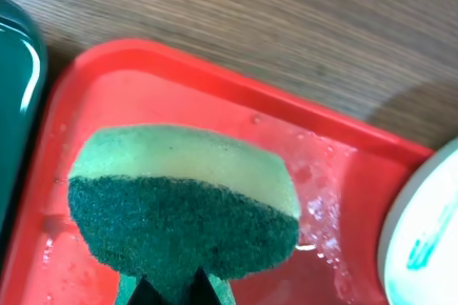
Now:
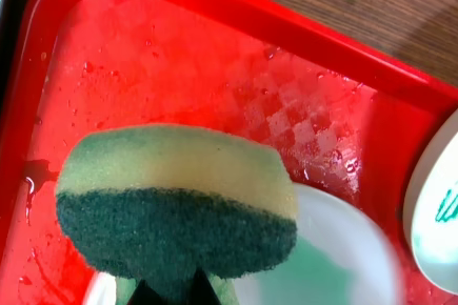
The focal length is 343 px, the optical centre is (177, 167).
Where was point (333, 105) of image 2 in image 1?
[312, 160]
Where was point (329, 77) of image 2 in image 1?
[307, 137]
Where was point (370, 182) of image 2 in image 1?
[351, 226]
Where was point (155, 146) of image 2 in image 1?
moved
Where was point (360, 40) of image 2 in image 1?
[333, 104]
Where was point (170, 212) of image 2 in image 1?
moved
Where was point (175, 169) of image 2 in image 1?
moved
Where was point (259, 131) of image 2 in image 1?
hidden
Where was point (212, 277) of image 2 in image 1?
on the gripper
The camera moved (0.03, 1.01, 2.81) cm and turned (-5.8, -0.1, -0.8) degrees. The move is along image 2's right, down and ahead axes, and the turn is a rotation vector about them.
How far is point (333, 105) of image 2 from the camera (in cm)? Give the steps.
Same point in image 1: (312, 160)
Lens distortion: small
Corrected for the turn = (312, 160) rotated by (5.8, 0.1, 0.8) degrees = (314, 127)
Disparity in y = 127 - 105 = 22 px
Pixels from centre = 127 - 167 = -40 px
Depth = (focal length * move down - pixels from centre * move ahead) / disparity = (343 * 1.01 - (-40) * 2.81) / 22 = (346.43 - (-112.4)) / 22 = 458.83 / 22 = 20.9 cm
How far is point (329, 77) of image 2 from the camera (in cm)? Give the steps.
Same point in image 1: (307, 137)
Lens distortion: small
Corrected for the turn = (307, 137) rotated by (5.8, 0.1, 0.8) degrees = (310, 103)
Disparity in y = 103 - 77 = 26 px
Pixels from centre = 103 - 167 = -64 px
Depth = (focal length * move down - pixels from centre * move ahead) / disparity = (343 * 1.01 - (-64) * 2.81) / 26 = (346.43 - (-179.84)) / 26 = 526.27 / 26 = 20.2 cm
